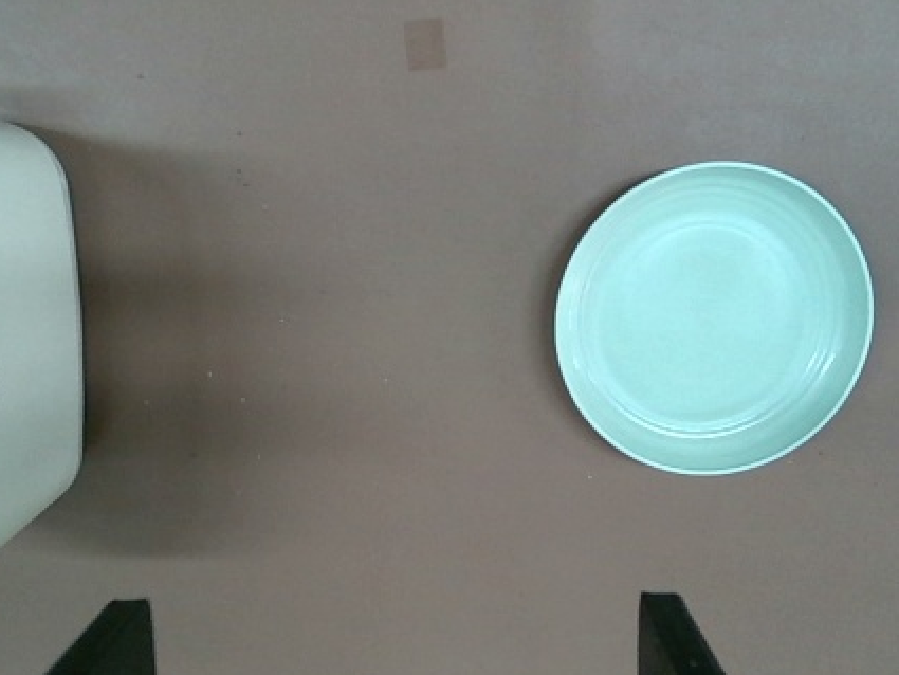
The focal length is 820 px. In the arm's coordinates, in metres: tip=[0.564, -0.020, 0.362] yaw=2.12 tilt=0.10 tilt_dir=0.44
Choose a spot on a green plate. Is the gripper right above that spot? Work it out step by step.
Green plate: at (716, 295)
Going straight down, the gripper lands at: (443, 294)
Gap right in the image: about 0.173 m
Gap up in the image: about -0.001 m
Image right, in the arm's axes = (cos(yaw), sin(yaw)) = (cos(2.12), sin(2.12)) = (-0.522, 0.853)
Image up, in the arm's axes = (-sin(yaw), cos(yaw)) = (-0.853, -0.522)
Move = gap right * image right + gap up * image up = 0.173 * (-0.522, 0.853) + (-0.001) * (-0.853, -0.522) = (-0.089, 0.148) m
Goal = tip + move = (0.564, -0.020) + (-0.089, 0.148) = (0.475, 0.128) m
Length of the move = sqrt((-0.089)^2 + 0.148^2) = 0.173 m
Lined up (within 0.02 m)? 0.173 >= 0.02, so no
